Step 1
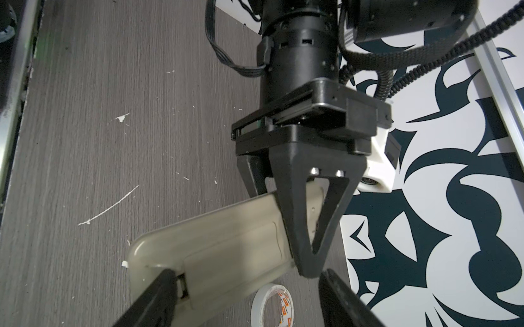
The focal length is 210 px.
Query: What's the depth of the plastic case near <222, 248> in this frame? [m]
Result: About 0.110 meters
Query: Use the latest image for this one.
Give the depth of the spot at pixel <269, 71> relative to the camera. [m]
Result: About 0.146 meters
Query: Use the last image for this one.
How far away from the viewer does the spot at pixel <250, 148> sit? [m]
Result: About 0.148 meters
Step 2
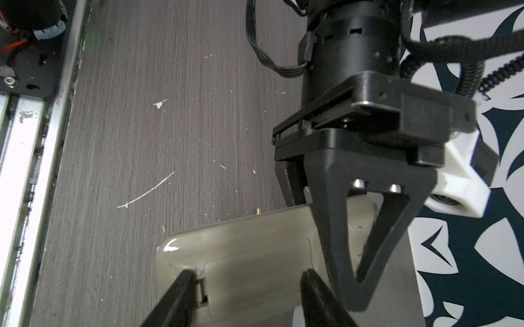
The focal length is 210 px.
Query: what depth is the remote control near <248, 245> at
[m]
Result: About 0.106 meters
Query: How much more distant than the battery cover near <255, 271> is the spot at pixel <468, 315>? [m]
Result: About 0.392 meters
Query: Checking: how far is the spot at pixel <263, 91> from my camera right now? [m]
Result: About 0.418 meters
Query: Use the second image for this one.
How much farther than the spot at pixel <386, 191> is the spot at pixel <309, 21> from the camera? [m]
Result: About 0.028 meters
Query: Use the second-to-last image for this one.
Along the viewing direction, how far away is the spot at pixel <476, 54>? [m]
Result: About 0.504 meters
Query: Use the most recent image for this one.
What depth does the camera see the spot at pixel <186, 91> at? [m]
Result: About 0.334 meters
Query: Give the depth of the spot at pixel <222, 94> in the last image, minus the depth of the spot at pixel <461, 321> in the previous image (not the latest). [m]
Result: -0.149 meters
